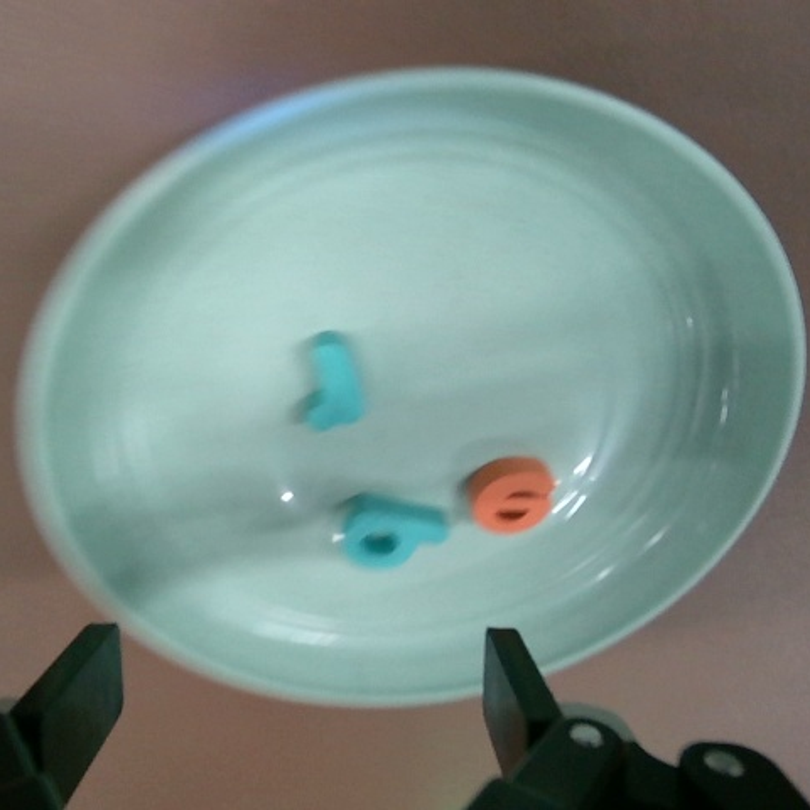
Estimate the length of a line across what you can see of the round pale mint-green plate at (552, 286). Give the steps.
Real size ≈ 18.9 cm
Opposite edges: (32, 501), (789, 270)
Size in the image = sqrt((789 - 32)^2 + (501 - 270)^2) = 791 px
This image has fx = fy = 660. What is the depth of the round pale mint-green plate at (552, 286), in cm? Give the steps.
Distance from the camera = focal length * real size / size in the image = 660 * 18.9 / 791 = 15.8 cm
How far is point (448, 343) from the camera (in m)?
0.17
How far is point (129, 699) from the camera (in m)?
0.27
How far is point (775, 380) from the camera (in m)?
0.16
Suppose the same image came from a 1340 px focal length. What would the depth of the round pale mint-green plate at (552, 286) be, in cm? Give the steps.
Distance from the camera = focal length * real size / size in the image = 1340 * 18.9 / 791 = 32.0 cm
